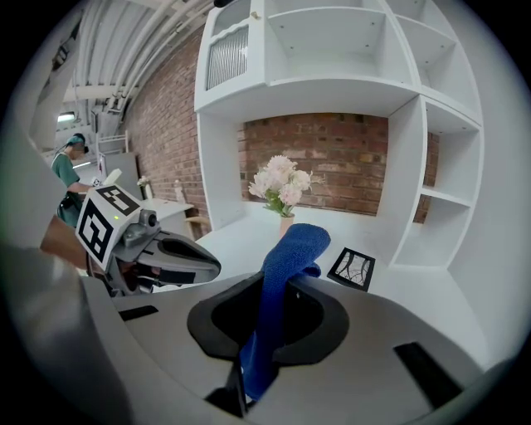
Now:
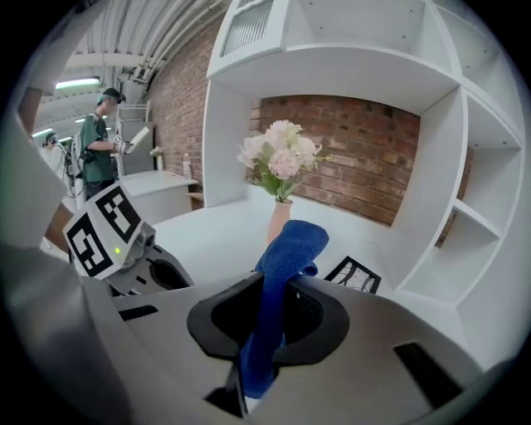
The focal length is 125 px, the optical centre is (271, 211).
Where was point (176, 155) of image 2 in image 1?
[164, 182]
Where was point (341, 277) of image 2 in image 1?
[343, 265]
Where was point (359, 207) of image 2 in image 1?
[346, 204]
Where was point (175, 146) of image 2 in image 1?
[162, 173]
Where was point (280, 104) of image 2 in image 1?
[262, 124]
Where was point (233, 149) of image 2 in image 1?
[228, 173]
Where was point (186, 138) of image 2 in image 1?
[173, 164]
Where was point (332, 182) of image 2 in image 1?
[320, 187]
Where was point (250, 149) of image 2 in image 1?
[262, 186]
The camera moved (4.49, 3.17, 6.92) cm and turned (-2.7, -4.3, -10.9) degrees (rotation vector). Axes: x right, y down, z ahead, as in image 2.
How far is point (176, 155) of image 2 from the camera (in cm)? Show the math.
Match in image 1: (164, 182)
Lens distortion: too large to triangulate
Estimated depth ≈ 113.2 cm
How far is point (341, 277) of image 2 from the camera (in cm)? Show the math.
Match in image 1: (343, 265)
Lens distortion: too large to triangulate
Estimated depth ≈ 24.9 cm
